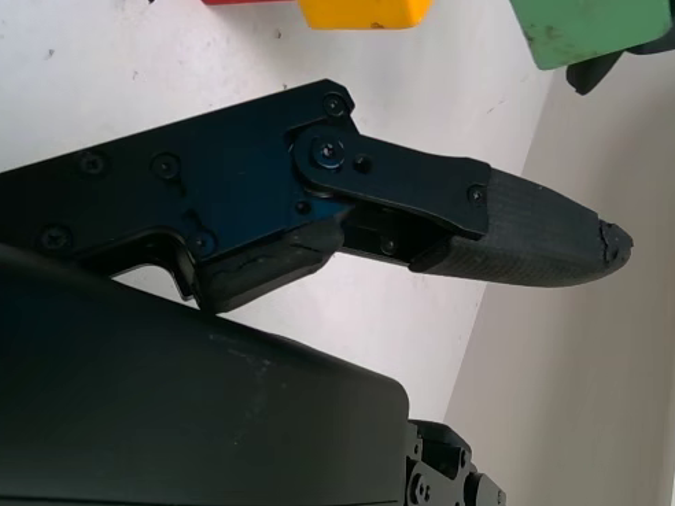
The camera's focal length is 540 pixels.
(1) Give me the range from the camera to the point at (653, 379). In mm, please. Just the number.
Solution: 771
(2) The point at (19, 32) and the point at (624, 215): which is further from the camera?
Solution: point at (624, 215)
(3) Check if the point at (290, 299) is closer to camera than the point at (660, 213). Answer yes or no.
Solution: yes
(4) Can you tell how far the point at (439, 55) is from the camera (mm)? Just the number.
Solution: 438
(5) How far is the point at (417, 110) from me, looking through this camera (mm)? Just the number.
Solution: 423
